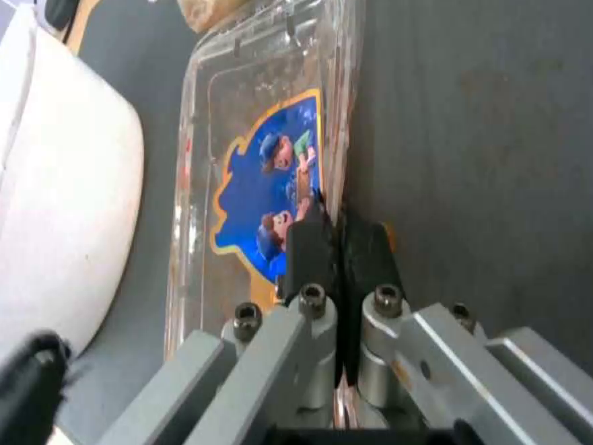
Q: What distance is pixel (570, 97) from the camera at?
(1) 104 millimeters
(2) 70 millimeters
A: (1) 104 millimeters
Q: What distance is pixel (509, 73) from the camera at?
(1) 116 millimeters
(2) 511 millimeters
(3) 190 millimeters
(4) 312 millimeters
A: (1) 116 millimeters
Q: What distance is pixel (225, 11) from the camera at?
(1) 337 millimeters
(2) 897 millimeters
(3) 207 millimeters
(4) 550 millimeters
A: (3) 207 millimeters
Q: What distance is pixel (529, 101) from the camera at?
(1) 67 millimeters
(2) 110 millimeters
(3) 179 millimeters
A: (2) 110 millimeters
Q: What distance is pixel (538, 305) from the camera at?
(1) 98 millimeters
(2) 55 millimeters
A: (1) 98 millimeters
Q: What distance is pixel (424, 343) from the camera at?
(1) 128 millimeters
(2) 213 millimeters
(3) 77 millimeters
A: (3) 77 millimeters
